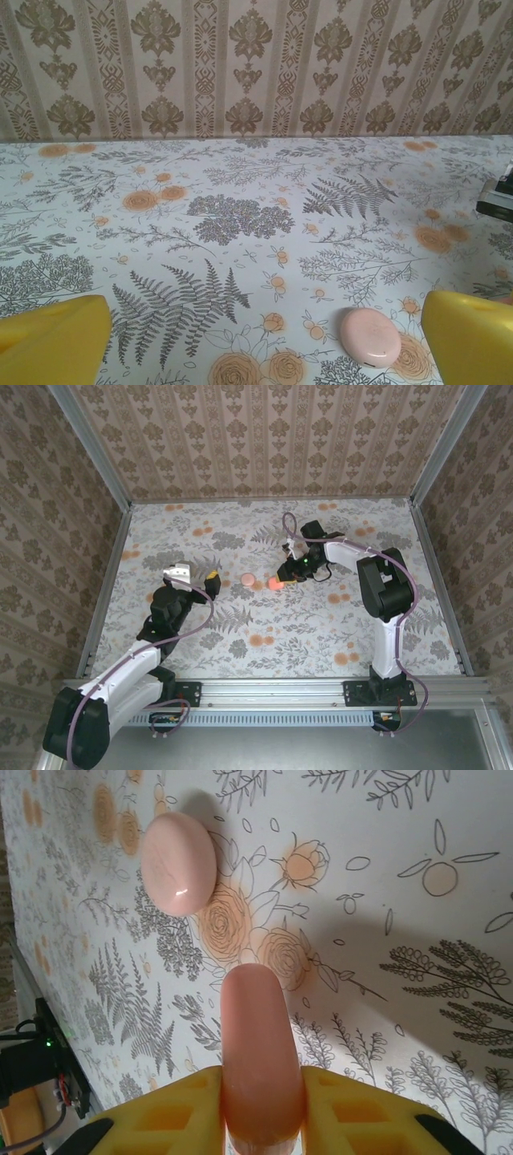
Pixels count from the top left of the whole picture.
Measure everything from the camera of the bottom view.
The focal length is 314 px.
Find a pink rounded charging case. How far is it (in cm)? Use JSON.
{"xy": [255, 1027], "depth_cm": 8.6}
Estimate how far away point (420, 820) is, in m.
0.088
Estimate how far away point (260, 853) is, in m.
0.131
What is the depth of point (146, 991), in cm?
22.9
